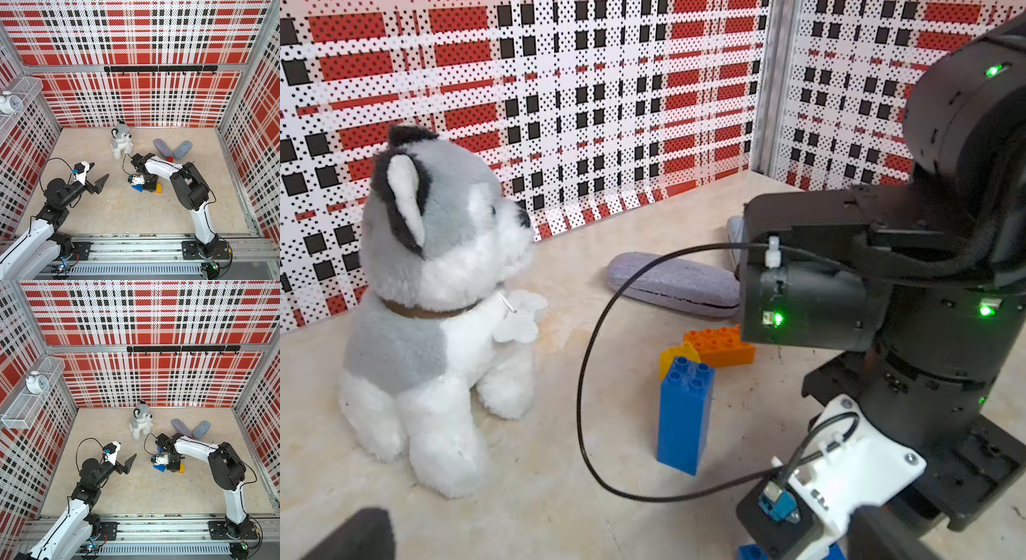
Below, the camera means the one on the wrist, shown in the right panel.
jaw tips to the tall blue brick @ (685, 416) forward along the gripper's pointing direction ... 19 cm
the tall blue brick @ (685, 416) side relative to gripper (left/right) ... right
